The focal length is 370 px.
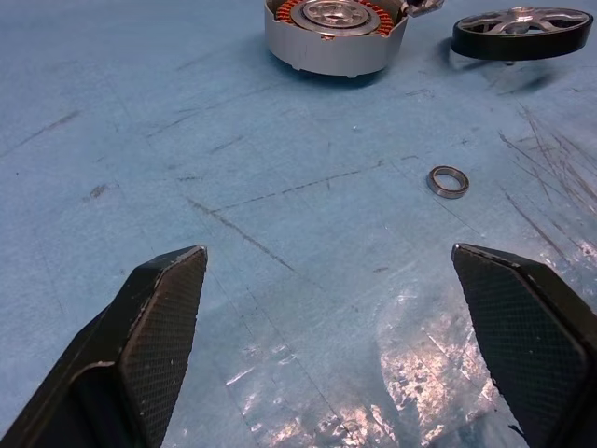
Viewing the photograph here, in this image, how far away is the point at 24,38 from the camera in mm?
273

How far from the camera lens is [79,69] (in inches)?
9.76

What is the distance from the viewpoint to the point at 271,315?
14.2 centimetres

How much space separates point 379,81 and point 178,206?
0.16 metres

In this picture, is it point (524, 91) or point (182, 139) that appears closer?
point (182, 139)

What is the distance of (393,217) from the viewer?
175 millimetres

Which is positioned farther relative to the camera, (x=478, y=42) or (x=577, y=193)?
(x=478, y=42)

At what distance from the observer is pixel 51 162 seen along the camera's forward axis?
0.19 meters

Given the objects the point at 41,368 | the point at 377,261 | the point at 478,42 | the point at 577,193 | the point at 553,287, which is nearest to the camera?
the point at 553,287

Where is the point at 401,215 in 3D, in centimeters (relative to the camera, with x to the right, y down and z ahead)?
(5.1, -0.6, 17.6)

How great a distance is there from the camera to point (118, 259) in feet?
0.51

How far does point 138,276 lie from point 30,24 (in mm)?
325

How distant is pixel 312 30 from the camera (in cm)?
22.9

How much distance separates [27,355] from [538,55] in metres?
0.31

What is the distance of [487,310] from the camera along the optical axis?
0.09 m

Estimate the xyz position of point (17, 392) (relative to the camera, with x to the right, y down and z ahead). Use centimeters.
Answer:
(-9.3, 5.5, 12.2)

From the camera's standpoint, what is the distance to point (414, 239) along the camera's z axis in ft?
0.55

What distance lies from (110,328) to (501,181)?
0.644 ft

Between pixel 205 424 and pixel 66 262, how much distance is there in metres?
0.09

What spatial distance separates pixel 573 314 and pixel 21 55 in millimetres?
339

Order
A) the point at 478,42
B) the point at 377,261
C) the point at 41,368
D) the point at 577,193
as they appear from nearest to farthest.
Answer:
the point at 41,368
the point at 377,261
the point at 577,193
the point at 478,42

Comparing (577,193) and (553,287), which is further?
(577,193)

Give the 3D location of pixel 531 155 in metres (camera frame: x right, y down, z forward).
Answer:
(0.135, -0.041, 0.208)
